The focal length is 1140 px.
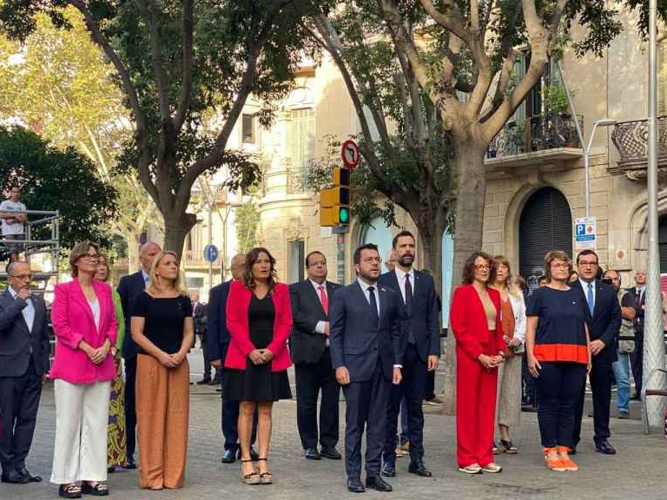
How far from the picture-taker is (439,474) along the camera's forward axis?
10.3 metres

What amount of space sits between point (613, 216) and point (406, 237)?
771 inches

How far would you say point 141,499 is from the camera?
900 cm

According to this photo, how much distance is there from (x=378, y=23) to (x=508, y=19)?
23.5 ft

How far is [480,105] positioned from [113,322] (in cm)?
733

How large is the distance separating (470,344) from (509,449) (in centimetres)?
189

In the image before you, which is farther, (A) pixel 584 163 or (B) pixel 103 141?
(B) pixel 103 141

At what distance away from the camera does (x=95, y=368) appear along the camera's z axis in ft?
30.3

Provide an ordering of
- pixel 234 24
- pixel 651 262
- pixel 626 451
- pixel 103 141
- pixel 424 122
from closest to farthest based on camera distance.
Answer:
pixel 626 451 → pixel 651 262 → pixel 234 24 → pixel 424 122 → pixel 103 141

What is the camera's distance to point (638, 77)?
28563mm

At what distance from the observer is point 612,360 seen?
12.1 metres

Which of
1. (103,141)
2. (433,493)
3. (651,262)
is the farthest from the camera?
(103,141)

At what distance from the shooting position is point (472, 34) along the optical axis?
15.0m

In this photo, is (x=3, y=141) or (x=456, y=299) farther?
(x=3, y=141)

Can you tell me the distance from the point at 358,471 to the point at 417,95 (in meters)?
14.5

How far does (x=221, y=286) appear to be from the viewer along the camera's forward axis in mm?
11857

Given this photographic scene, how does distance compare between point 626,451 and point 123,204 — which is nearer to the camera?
point 626,451

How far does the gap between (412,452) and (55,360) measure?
129 inches

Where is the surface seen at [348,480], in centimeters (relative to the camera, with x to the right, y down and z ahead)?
(12, 189, 938)

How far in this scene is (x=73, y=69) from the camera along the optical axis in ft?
124

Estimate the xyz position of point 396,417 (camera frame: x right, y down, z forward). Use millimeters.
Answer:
(567, 1506, 10323)

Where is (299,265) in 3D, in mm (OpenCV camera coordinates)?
(-1283, 569, 42731)

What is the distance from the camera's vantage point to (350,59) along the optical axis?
23.6 meters
